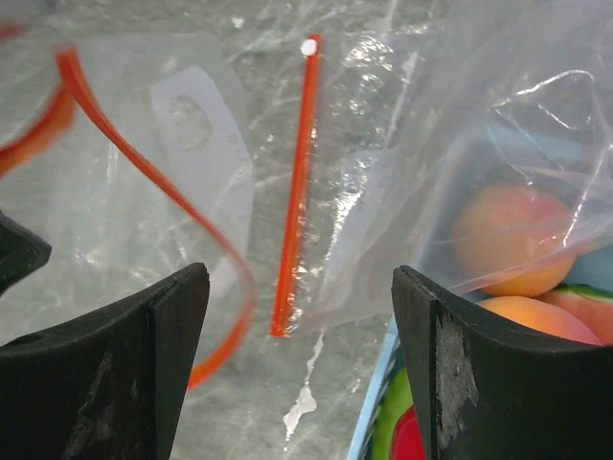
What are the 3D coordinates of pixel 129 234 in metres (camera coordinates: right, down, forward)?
(-0.170, 0.006, 0.346)

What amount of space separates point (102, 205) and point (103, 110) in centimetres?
10.4

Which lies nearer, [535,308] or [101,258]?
[535,308]

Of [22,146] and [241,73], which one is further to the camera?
[22,146]

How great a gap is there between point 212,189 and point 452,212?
204 mm

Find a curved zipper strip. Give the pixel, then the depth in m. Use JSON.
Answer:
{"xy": [144, 163], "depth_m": 0.360}

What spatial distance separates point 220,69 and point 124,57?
0.118 m

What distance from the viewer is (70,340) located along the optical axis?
6.9cm

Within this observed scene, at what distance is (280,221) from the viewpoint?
1.034 feet

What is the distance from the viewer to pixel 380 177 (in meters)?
0.305

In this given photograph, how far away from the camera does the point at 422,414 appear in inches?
4.43

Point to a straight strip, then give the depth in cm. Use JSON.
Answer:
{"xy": [296, 182], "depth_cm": 32.0}

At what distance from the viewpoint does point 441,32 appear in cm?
32.2

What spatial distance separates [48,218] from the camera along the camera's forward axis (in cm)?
37.1

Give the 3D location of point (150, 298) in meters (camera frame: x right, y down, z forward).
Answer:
(-0.044, 0.019, 0.101)

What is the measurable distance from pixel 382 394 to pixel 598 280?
5.77 inches

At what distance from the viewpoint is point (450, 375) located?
0.092m

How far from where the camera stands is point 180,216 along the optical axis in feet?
1.108

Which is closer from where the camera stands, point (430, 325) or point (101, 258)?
point (430, 325)
